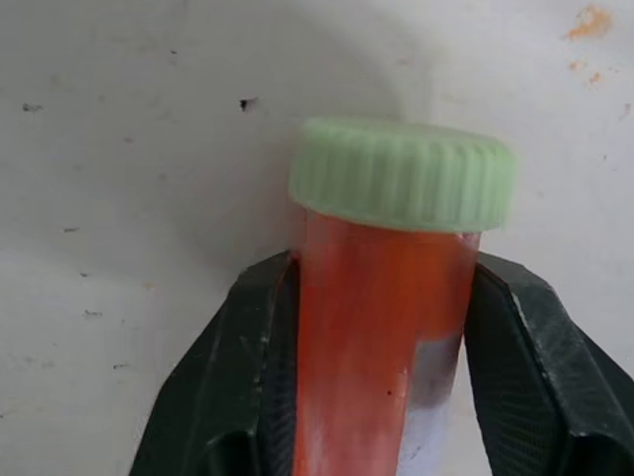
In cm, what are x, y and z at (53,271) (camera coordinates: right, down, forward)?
(-4.9, 0.6, 10.0)

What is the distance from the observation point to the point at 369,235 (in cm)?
8.4

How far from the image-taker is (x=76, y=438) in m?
0.112

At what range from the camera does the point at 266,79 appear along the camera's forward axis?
0.093 m

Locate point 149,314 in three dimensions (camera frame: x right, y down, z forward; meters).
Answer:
(-0.032, 0.015, 0.105)

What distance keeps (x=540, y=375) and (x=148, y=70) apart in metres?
0.077

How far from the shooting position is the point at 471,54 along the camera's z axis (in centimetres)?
10.0

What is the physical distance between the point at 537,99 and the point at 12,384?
118 millimetres

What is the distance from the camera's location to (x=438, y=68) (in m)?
0.099

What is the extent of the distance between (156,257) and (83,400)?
35mm

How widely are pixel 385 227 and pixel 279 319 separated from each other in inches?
0.86

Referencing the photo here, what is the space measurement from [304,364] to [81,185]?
0.167 feet

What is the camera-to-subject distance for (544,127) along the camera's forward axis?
10.8cm

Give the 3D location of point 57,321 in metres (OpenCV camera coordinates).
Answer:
(-0.050, 0.016, 0.103)

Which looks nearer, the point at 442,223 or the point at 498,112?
the point at 442,223

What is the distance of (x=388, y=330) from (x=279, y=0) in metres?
0.059

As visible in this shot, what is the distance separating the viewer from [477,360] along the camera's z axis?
0.312ft

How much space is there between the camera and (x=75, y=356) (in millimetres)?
106

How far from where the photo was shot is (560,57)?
10.4 cm

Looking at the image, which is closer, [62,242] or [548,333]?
[548,333]

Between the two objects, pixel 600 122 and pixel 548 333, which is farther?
pixel 600 122
